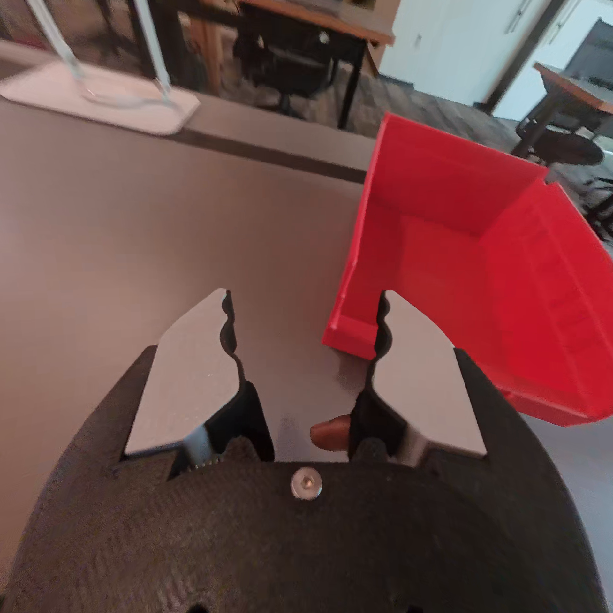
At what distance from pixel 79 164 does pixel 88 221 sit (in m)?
0.104

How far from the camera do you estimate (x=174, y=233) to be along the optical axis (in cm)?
26.9

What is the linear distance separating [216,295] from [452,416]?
99 mm

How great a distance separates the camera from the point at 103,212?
265 millimetres

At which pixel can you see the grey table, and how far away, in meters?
(132, 232), 0.259 meters

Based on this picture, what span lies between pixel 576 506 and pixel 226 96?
2972 millimetres

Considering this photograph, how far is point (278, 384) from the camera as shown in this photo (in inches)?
7.97

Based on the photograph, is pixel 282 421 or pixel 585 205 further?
pixel 585 205

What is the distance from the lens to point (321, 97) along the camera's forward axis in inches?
108.34

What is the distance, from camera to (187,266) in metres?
0.249

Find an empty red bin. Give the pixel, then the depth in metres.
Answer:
(464, 265), 0.335 metres

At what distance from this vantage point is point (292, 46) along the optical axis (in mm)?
1246

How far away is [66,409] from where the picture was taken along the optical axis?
165 mm

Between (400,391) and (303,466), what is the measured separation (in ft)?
0.115

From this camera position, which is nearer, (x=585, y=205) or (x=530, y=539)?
(x=530, y=539)

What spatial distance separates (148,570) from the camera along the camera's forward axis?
4.0cm

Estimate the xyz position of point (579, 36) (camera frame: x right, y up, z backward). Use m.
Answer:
(3.278, 3.243, -3.086)

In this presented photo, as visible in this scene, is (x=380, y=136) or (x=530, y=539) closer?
(x=530, y=539)

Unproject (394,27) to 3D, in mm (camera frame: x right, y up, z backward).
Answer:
(1102, 3478, -3211)
